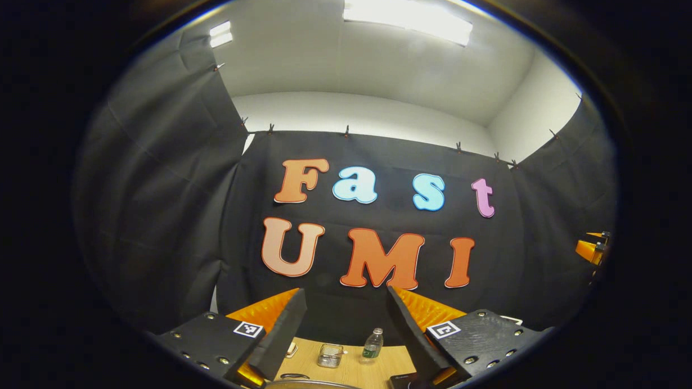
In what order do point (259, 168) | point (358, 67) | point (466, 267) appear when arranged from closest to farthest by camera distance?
point (466, 267), point (259, 168), point (358, 67)

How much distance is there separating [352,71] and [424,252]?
6.801 feet

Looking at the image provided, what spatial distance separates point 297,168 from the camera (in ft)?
3.396

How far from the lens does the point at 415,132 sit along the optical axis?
1.704 m

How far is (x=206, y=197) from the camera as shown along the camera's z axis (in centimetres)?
70.9

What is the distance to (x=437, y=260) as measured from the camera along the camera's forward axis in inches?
28.16

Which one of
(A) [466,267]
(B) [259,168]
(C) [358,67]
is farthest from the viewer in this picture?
(C) [358,67]

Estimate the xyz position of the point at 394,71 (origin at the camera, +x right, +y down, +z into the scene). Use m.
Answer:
(0.538, -1.545, 1.491)

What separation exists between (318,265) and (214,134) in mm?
965

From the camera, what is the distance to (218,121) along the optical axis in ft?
2.489

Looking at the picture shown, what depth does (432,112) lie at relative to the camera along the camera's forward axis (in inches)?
72.67

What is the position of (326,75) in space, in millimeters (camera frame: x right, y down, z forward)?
(-227, -1580, 1659)

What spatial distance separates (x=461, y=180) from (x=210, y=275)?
1.472m

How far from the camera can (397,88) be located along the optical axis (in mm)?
1742

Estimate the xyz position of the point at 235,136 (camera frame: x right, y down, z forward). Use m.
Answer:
(-0.739, -0.450, 0.986)

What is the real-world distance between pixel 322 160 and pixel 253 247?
68.4 cm

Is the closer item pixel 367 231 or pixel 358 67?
pixel 367 231

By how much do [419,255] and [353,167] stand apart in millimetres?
650

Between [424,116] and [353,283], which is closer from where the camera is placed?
[353,283]

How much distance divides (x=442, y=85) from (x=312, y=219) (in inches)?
84.89

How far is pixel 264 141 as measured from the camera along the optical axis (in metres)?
1.158

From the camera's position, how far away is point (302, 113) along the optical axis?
1.732 meters

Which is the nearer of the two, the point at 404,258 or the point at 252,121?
the point at 404,258
